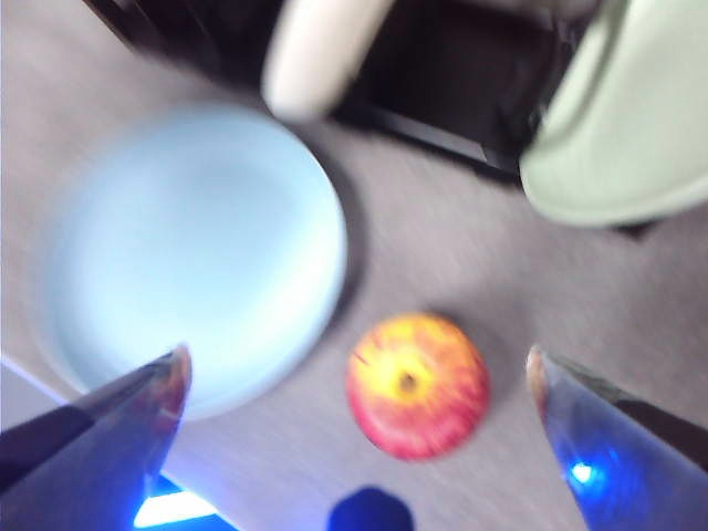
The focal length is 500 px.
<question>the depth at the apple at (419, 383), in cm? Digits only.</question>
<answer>22.9</answer>
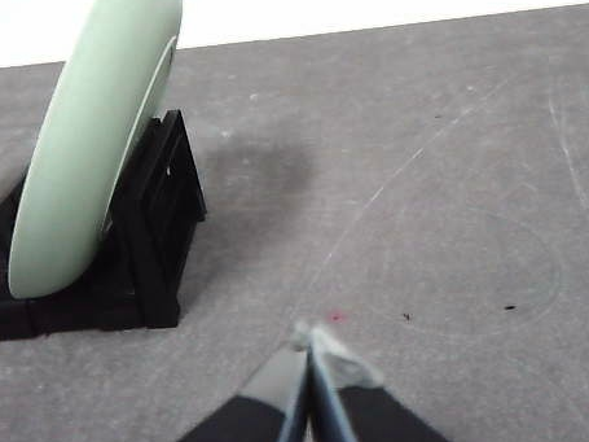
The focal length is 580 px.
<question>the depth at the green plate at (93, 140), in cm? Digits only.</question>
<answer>23.5</answer>
